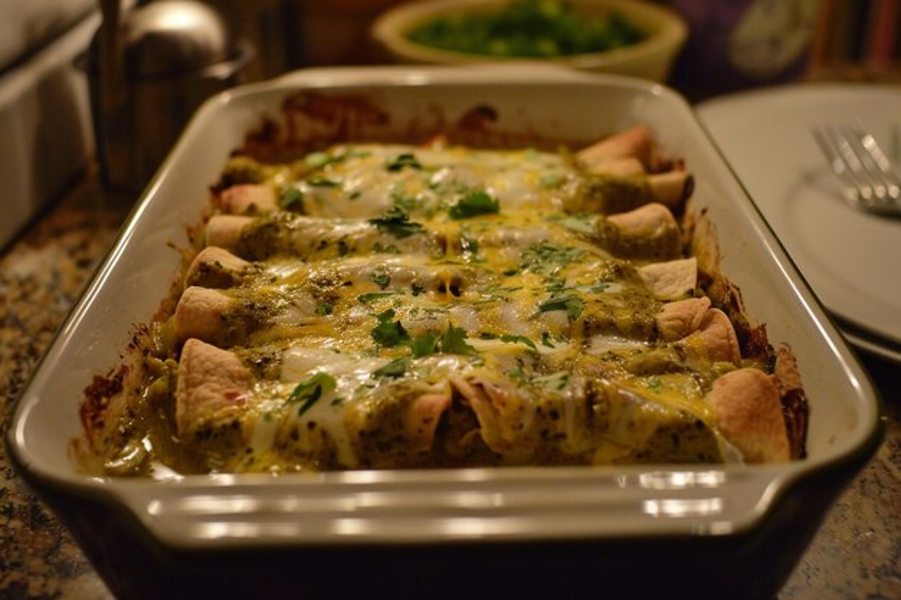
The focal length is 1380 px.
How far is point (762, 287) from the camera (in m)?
0.425
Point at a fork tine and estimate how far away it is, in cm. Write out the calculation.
Pixel: (839, 164)
Endpoints: (818, 127), (861, 205)
Apparent size = √((861 - 818)² + (205 - 127)²) = 89 px
True size ≈ 3.9 cm
Depth = focal length × true size / apparent size = 1380 × 3.9 / 89 = 60.5 cm
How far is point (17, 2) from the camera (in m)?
0.575
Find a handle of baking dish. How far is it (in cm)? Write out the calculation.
Pixel: (454, 508)
Endpoints: (131, 508), (776, 491)
Apparent size = √((776 - 131)² + (508 - 491)²) = 645 px
True size ≈ 15.6 cm
Depth = focal length × true size / apparent size = 1380 × 15.6 / 645 = 33.4 cm
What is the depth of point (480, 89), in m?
0.586
